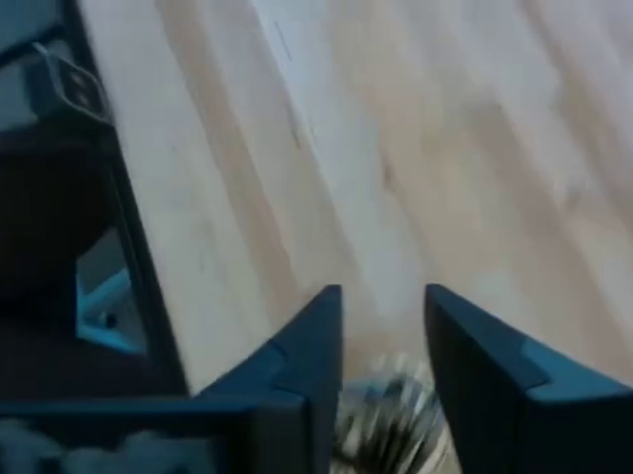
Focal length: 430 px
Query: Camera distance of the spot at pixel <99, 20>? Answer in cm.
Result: roughly 38.2 cm
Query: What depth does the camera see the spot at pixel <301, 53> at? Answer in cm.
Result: roughly 33.0 cm
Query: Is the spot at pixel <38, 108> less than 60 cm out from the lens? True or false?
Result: true
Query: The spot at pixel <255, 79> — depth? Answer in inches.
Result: roughly 13.2 in
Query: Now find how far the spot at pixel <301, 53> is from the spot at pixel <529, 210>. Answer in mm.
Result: roughly 203 mm
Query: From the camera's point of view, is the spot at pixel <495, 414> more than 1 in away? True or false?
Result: true
